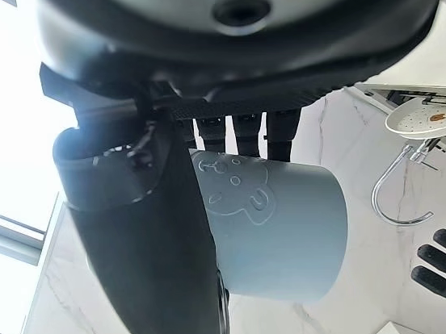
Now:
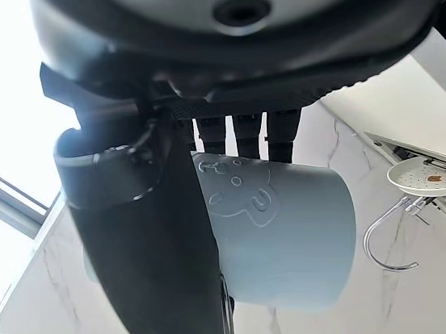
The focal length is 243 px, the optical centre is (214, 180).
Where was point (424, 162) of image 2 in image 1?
[423, 102]
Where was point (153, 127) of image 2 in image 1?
on the gripper
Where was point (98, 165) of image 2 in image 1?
moved
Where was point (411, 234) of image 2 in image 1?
[420, 183]
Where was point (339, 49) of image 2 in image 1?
on the gripper
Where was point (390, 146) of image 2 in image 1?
[383, 93]
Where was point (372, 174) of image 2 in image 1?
[369, 129]
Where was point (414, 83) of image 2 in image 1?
hidden
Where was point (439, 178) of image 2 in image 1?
[442, 116]
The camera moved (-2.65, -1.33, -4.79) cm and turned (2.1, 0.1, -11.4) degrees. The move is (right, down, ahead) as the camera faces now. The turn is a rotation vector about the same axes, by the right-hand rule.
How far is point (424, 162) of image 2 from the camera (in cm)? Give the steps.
Same point in image 1: (423, 102)
Lens distortion: small
Corrected for the turn = (423, 102) rotated by (-2.1, -0.1, 11.4) degrees = (431, 154)
Parallax in y = 154 - 162 = -8 px, too small to triangulate
Depth ≈ 57.5 cm
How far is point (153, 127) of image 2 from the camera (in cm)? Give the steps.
Same point in image 1: it moves with the camera, so can't triangulate
Depth ≈ 6.5 cm
